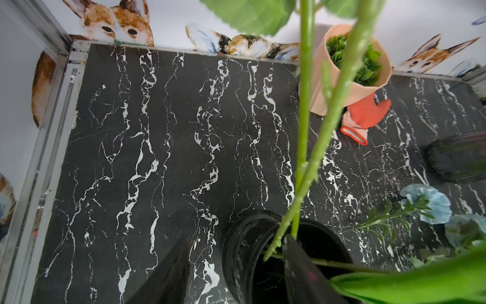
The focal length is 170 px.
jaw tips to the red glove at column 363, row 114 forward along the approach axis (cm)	32.3
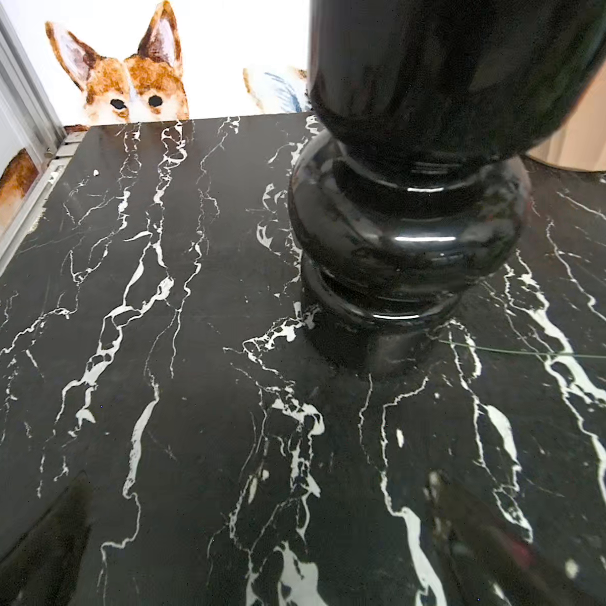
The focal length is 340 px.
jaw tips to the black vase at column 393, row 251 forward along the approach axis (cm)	5.9
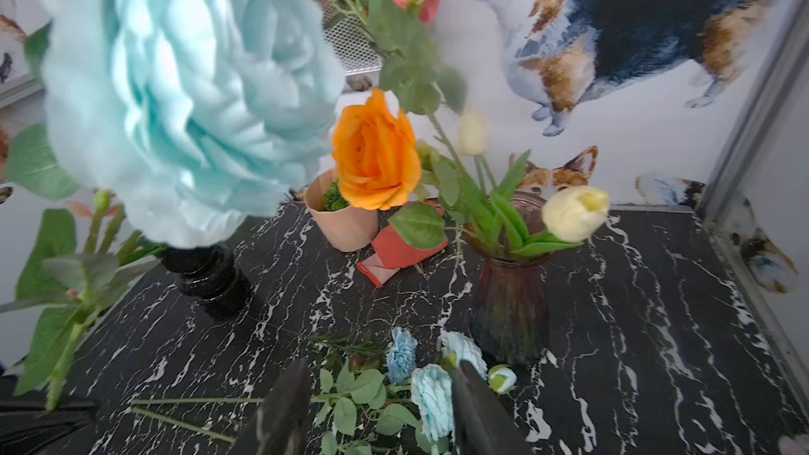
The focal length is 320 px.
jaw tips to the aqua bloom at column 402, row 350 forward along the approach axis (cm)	24.4
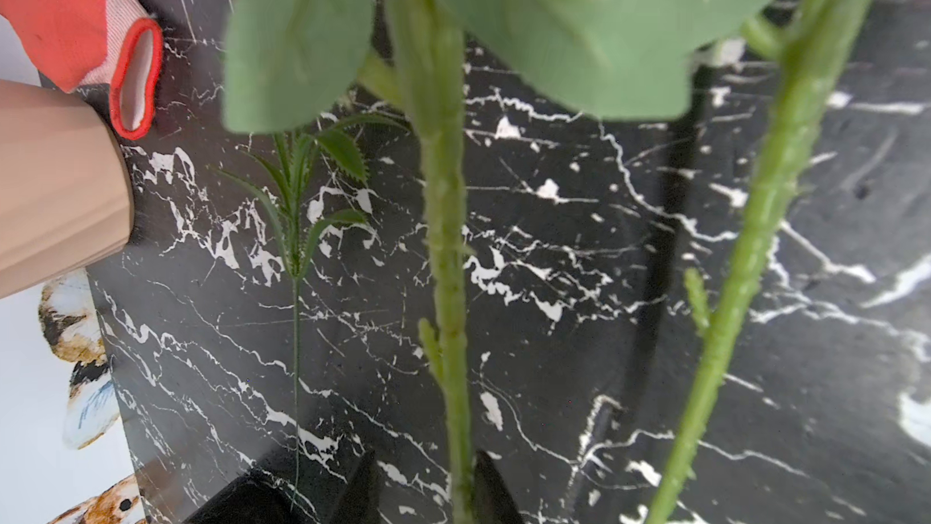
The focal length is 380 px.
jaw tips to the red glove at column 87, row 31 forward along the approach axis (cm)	17.1
